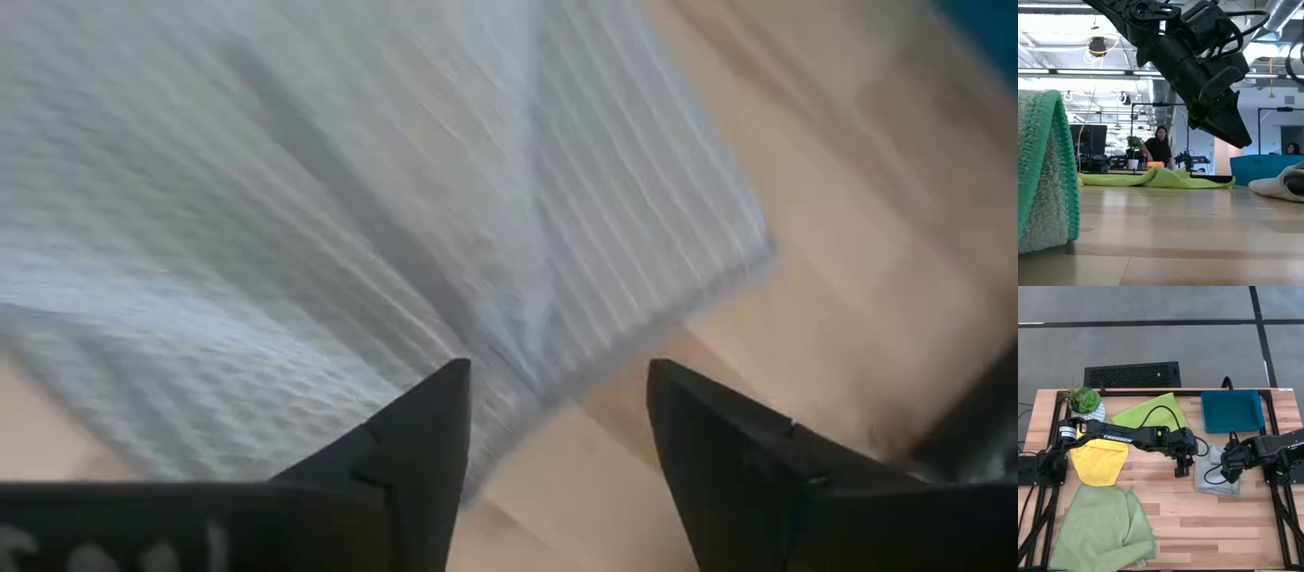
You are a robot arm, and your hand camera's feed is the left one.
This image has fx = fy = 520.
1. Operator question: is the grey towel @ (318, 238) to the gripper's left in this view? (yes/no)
yes
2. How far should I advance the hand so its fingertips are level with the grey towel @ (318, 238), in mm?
55
